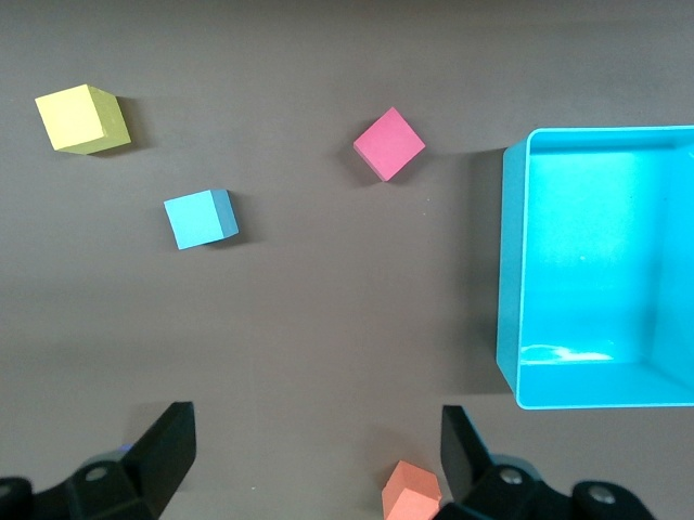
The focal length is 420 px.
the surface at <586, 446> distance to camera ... 61 cm
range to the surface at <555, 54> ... 52 cm
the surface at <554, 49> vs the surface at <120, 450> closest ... the surface at <554, 49>
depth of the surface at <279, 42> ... 52 cm
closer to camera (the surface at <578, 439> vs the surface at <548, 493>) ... the surface at <548, 493>
